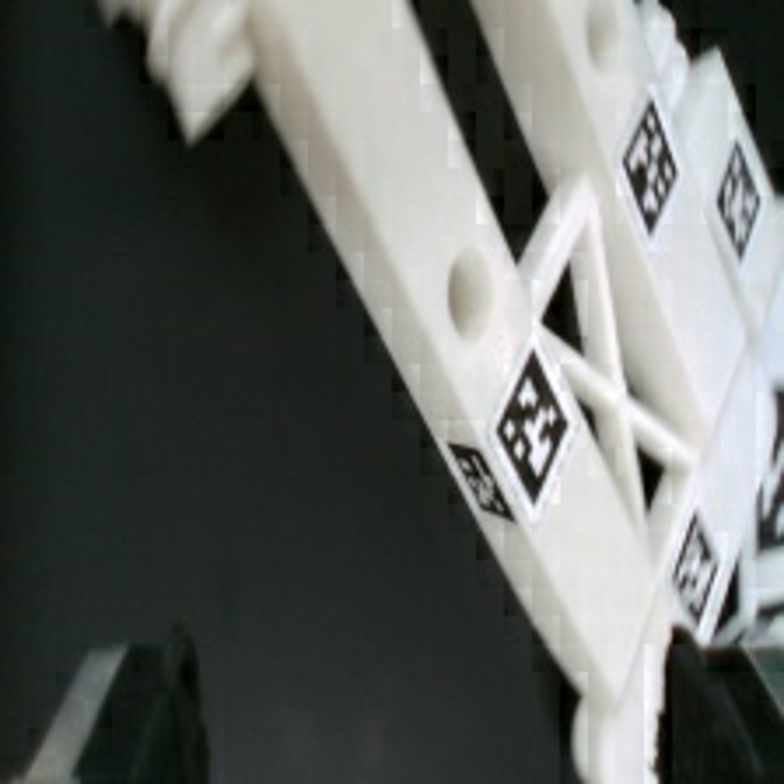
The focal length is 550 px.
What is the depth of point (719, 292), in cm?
20.7
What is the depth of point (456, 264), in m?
0.160
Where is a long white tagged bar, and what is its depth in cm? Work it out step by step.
Position in the image: (663, 215)
Opposite edges: (403, 374), (757, 154)
Size in pixels = sqrt((757 - 403)**2 + (374 - 154)**2) = 417 px
Physical size ~ 15.1 cm
Depth = focal length * physical size / size in pixels = 550 * 15.1 / 417 = 19.9 cm
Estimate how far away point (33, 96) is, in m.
0.140
